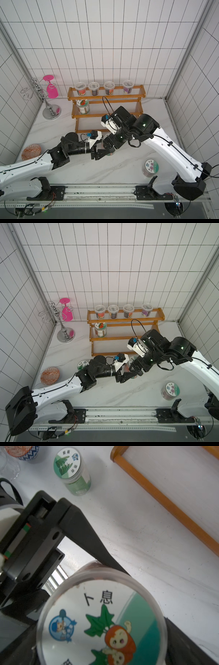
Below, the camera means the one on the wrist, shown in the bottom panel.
1. Where do I need to move, side to side and up and down, to be pointing at the red radish cartoon at [104, 622]?
Translate 0 millimeters to the left and 24 millimeters up.
